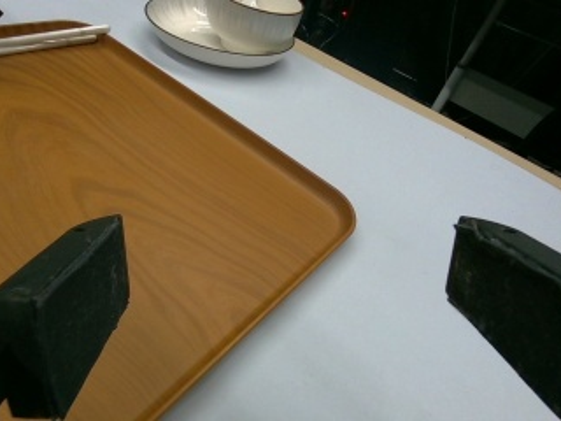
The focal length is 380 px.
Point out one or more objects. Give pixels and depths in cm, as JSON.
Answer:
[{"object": "tray", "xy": [62, 167], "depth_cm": 25.4}]

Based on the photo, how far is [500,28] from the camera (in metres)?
1.465

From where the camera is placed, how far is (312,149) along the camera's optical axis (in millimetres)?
357

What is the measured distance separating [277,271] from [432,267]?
0.392ft

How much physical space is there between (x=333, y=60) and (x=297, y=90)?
14.4cm

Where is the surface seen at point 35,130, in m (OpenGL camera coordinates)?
(-0.183, 0.060, -0.273)

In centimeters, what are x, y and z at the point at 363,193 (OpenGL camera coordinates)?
(7.0, 1.4, -32.9)

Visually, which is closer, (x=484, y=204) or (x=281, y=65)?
(x=484, y=204)

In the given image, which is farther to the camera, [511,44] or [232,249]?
[511,44]

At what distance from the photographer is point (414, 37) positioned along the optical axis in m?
1.780

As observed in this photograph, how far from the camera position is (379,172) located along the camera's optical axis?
1.175 feet

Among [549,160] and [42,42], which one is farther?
[549,160]

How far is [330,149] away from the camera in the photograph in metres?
0.365

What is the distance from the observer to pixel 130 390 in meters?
0.167

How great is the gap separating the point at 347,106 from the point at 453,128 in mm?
142

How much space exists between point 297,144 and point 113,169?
16.6 cm

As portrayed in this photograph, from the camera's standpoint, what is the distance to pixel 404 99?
509 mm

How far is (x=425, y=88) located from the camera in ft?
6.093
